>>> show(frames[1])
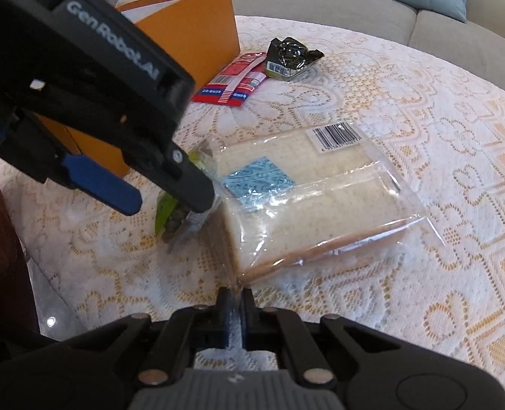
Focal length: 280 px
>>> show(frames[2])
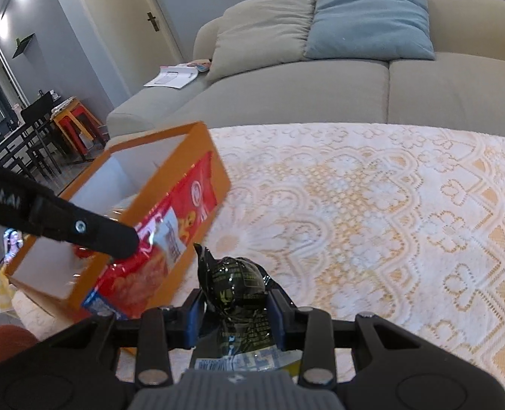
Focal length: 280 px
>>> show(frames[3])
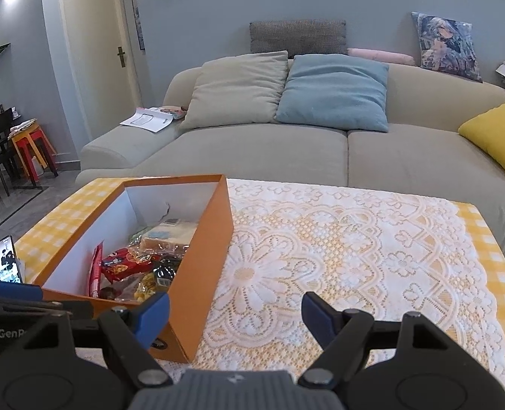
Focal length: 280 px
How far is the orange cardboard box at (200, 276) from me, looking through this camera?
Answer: about 34.0 cm
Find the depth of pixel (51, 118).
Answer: about 201.7 cm
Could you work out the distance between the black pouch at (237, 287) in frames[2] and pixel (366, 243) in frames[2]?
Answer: about 19.3 cm
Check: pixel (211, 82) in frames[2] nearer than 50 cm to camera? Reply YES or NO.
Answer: NO
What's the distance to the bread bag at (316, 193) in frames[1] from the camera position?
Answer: about 15.7 cm
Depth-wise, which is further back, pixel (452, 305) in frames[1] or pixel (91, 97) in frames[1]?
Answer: pixel (452, 305) in frames[1]
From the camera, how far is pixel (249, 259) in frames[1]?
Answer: about 13.8 cm
